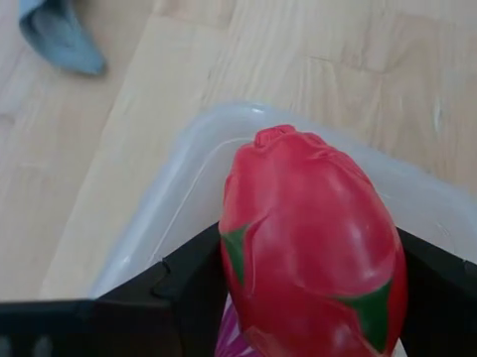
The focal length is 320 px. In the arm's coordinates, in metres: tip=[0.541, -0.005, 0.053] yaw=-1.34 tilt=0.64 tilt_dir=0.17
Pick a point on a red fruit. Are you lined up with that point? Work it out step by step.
Red fruit: pixel (309, 259)
Going straight down, the gripper lands at: (305, 237)
Gap right in the picture ≈ -0.004 m
Gap up in the picture ≈ -0.009 m
Picture right, in the arm's axes = (cos(yaw), sin(yaw)) = (cos(-1.34), sin(-1.34)) = (0.229, -0.973)
Picture up, in the arm's axes = (-sin(yaw), cos(yaw)) = (0.973, 0.229)
Move = gap right · picture right + gap up · picture up = -0.004 · (0.229, -0.973) + (-0.009) · (0.973, 0.229) = (-0.010, 0.002) m
Target = tip + move = (0.541, -0.005) + (-0.010, 0.002) = (0.531, -0.003) m
Distance to move = √((-0.010)² + 0.002²) = 0.010 m
Lined up (within 0.02 m)? 0.010 < 0.02, so yes
